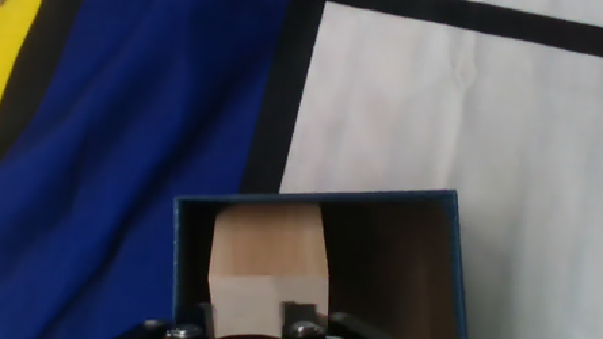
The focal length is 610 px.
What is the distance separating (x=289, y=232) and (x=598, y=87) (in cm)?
22.4

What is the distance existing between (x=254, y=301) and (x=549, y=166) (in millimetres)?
209

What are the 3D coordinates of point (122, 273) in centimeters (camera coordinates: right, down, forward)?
(-10.9, 6.3, 37.1)

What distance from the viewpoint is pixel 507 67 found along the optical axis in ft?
1.312

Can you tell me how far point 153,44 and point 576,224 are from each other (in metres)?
0.280

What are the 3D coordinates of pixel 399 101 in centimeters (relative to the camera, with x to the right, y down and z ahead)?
(6.2, -4.4, 39.4)

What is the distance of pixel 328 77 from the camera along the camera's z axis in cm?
39.5

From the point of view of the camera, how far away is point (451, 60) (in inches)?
15.73

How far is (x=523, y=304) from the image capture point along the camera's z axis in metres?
0.377

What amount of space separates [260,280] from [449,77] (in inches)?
7.48

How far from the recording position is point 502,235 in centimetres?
38.3

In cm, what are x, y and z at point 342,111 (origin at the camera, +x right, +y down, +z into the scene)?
(2.6, -3.7, 39.2)

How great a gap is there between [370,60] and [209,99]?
107 mm

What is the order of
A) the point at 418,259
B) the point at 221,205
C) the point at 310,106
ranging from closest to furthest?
the point at 221,205 < the point at 418,259 < the point at 310,106

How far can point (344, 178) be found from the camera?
0.386 m

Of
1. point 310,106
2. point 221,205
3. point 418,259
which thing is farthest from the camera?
point 310,106

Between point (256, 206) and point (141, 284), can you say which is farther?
point (141, 284)

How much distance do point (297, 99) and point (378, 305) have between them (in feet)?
0.446

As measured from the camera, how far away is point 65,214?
14.57 inches

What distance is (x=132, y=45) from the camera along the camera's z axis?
1.228 ft

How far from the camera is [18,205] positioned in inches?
14.39

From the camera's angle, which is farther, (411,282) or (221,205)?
(411,282)
